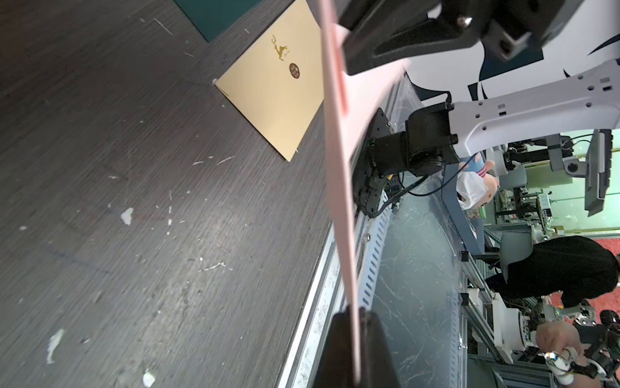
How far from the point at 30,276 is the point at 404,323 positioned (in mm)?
470

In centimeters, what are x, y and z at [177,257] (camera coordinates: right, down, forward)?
(-10.1, 4.5, 24.7)

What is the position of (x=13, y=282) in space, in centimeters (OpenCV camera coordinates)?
(-15.8, 4.3, 18.5)

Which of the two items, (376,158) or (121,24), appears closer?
(121,24)

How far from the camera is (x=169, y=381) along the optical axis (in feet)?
0.77

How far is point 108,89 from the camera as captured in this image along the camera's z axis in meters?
0.23

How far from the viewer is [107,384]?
0.687ft

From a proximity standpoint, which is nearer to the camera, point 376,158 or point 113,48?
point 113,48

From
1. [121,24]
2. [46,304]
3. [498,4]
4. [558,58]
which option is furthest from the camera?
[558,58]

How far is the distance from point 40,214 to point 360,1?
0.701 ft

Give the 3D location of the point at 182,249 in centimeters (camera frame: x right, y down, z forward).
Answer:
(-9.8, 4.0, 25.1)

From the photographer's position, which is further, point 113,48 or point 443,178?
point 443,178

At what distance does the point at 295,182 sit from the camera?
353 mm

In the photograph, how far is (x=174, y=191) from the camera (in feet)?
0.82

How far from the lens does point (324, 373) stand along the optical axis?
71 mm

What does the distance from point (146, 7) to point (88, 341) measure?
9.23 inches

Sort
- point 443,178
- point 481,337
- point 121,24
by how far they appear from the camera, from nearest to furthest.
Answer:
point 121,24 → point 443,178 → point 481,337

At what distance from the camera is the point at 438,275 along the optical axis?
25.31 inches

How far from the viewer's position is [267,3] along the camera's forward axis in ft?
1.16

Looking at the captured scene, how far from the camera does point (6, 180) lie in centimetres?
18.6

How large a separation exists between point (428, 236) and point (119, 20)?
24.25 inches

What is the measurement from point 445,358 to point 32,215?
681 mm

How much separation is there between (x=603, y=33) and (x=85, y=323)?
84.6 centimetres
